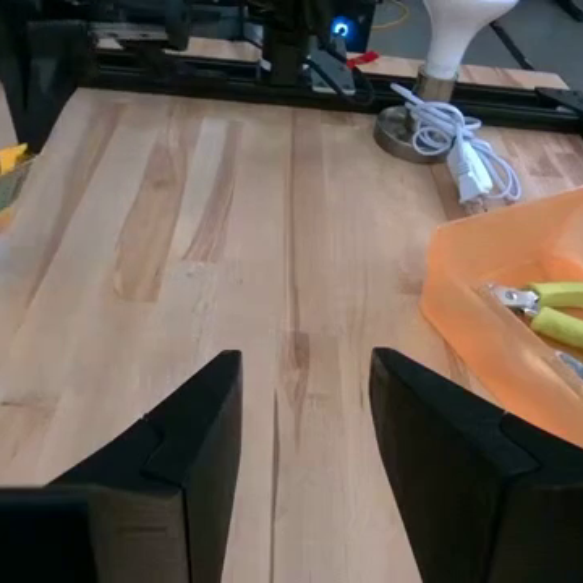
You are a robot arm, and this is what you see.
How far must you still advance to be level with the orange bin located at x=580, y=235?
12.9 inches
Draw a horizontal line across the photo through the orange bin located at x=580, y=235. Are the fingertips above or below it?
below
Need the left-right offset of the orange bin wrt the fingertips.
right by 9.9 inches
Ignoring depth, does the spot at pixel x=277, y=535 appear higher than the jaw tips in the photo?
no
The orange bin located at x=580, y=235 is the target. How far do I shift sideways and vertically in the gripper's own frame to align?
right by 9.9 inches, then down by 2.3 inches
